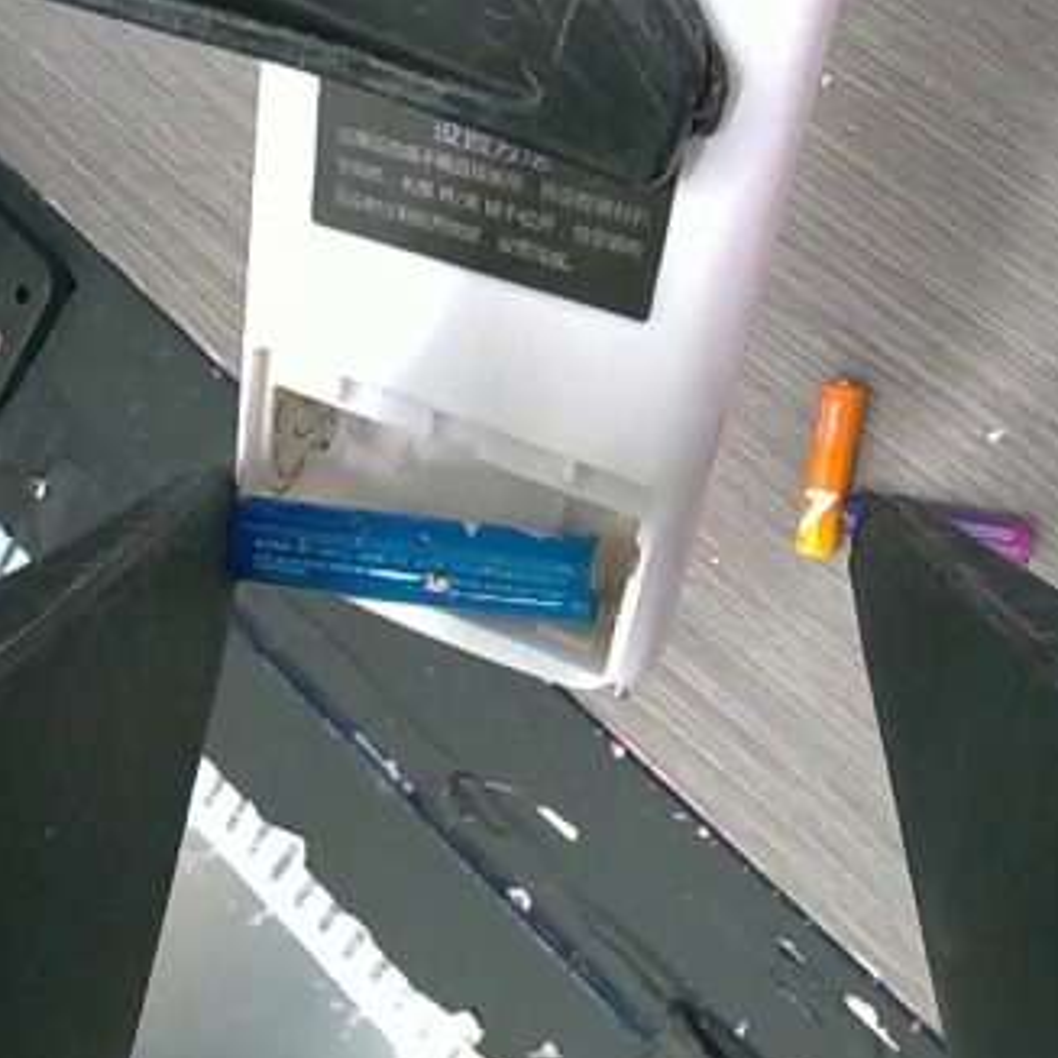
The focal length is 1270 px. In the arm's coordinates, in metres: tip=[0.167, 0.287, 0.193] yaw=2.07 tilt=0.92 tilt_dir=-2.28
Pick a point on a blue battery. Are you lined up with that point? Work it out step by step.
Blue battery: at (473, 567)
Spot straight below the gripper: (544, 507)
Gap right in the image: about -0.001 m
Gap up in the image: about -0.004 m
Image right, in the arm's axes = (cos(yaw), sin(yaw)) = (cos(2.07), sin(2.07)) = (-0.479, 0.878)
Image up, in the arm's axes = (-sin(yaw), cos(yaw)) = (-0.878, -0.479)
Move = gap right * image right + gap up * image up = -0.001 * (-0.479, 0.878) + (-0.004) * (-0.878, -0.479) = (0.004, 0.001) m
Target = tip + move = (0.167, 0.287) + (0.004, 0.001) = (0.171, 0.288) m
Length of the move = sqrt(0.004^2 + 0.001^2) = 0.004 m
Lined up (within 0.02 m)? 0.004 < 0.02, so yes
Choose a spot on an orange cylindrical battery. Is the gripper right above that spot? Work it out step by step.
Orange cylindrical battery: at (833, 461)
Spot straight below the gripper: (544, 507)
Gap right in the image: about -0.006 m (measured in the arm's xy plane; from this camera angle, the point appears right of the landing spot)
Gap up in the image: about -0.013 m (measured in the arm's xy plane; from this camera angle, the point appears above the landing spot)
Image right, in the arm's axes = (cos(yaw), sin(yaw)) = (cos(2.07), sin(2.07)) = (-0.479, 0.878)
Image up, in the arm's axes = (-sin(yaw), cos(yaw)) = (-0.878, -0.479)
Move = gap right * image right + gap up * image up = -0.006 * (-0.479, 0.878) + (-0.013) * (-0.878, -0.479) = (0.014, 0.001) m
Target = tip + move = (0.167, 0.287) + (0.014, 0.001) = (0.181, 0.288) m
Length of the move = sqrt(0.014^2 + 0.001^2) = 0.014 m
Lined up (within 0.02 m)? 0.014 < 0.02, so yes
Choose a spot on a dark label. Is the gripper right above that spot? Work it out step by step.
Dark label: at (409, 179)
Spot straight below the gripper: (544, 507)
Gap right in the image: about 0.000 m
Gap up in the image: about 0.037 m
Image right, in the arm's axes = (cos(yaw), sin(yaw)) = (cos(2.07), sin(2.07)) = (-0.479, 0.878)
Image up, in the arm's axes = (-sin(yaw), cos(yaw)) = (-0.878, -0.479)
Move = gap right * image right + gap up * image up = 0.000 * (-0.479, 0.878) + 0.037 * (-0.878, -0.479) = (-0.032, -0.018) m
Target = tip + move = (0.167, 0.287) + (-0.032, -0.018) = (0.135, 0.269) m
Length of the move = sqrt((-0.032)^2 + (-0.018)^2) = 0.037 m
Lined up (within 0.02 m)? 0.037 >= 0.02, so no
